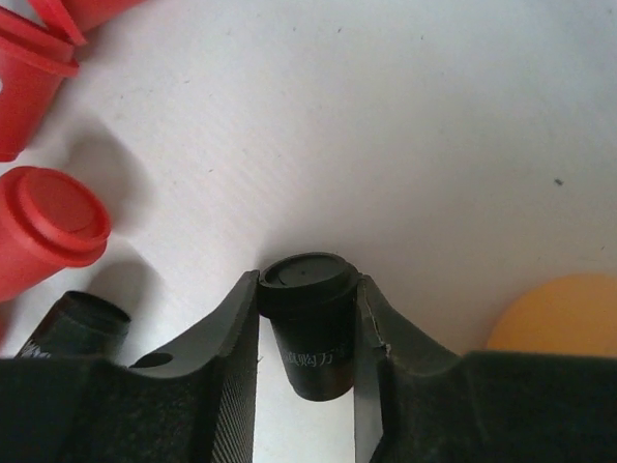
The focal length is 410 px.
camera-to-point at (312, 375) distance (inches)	5
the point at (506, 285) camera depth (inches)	6
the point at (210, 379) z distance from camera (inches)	3
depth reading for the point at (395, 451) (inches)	3
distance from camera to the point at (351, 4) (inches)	6
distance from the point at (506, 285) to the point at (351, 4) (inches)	5
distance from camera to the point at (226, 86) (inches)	6
